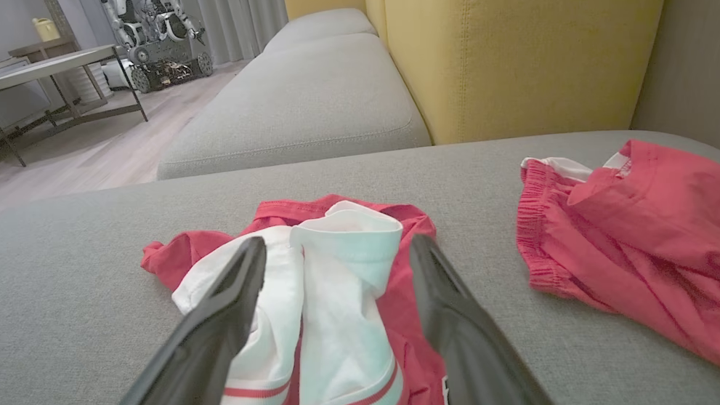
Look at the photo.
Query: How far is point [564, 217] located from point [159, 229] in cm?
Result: 38.8 cm.
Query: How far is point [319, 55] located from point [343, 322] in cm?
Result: 114.8 cm.
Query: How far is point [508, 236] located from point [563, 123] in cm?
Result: 39.2 cm.
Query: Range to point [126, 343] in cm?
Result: 25.8 cm.
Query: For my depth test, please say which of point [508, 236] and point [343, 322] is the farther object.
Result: Point [508, 236].
